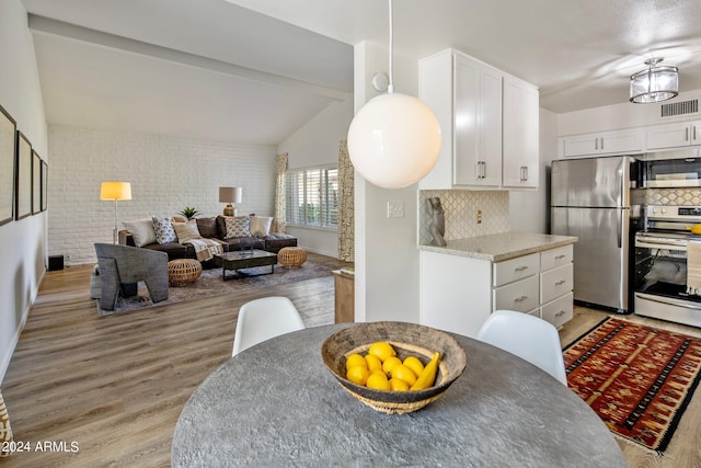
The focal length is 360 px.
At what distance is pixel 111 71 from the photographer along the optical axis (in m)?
5.25

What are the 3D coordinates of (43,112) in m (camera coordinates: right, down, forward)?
(-4.79, -1.89, 5.68)

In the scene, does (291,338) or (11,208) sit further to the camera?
(11,208)

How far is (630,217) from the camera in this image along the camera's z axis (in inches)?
149

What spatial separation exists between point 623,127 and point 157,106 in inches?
273

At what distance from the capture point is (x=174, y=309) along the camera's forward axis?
4.03 m

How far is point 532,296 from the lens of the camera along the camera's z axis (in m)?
2.88

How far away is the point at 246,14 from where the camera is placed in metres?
3.59

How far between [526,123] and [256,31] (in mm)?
2966

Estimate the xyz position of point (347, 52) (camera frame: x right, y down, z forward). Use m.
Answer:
(-0.04, -2.35, 4.71)

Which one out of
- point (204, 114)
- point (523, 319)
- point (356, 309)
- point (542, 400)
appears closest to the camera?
point (542, 400)

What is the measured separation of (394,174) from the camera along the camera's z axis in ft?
3.83

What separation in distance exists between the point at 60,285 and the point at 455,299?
532 cm

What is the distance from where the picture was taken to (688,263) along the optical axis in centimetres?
338

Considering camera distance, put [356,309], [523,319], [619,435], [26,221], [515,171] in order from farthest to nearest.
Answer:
[26,221] → [515,171] → [356,309] → [619,435] → [523,319]

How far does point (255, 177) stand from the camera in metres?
8.87

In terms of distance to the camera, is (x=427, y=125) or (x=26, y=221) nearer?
(x=427, y=125)

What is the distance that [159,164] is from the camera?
7.50 m

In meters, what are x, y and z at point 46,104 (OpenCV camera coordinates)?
(-4.82, -2.05, 5.78)

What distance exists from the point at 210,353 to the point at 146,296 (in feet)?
7.03

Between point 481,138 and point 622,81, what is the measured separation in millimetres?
1671

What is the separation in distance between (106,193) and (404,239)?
510cm

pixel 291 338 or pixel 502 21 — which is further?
pixel 502 21
